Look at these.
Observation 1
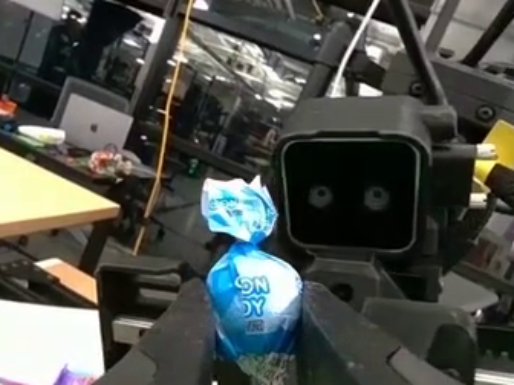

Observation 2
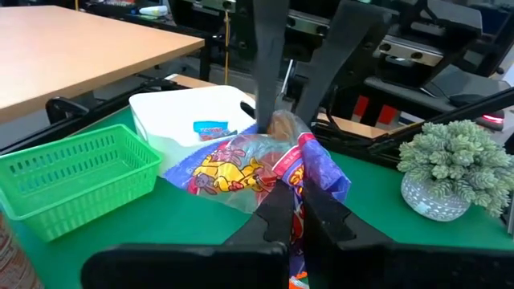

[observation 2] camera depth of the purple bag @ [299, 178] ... 0.3 ft.
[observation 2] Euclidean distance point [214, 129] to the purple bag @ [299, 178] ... 1.3 ft.
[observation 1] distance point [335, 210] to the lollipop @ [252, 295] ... 0.3 ft.
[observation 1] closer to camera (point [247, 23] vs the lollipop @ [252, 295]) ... The lollipop @ [252, 295].
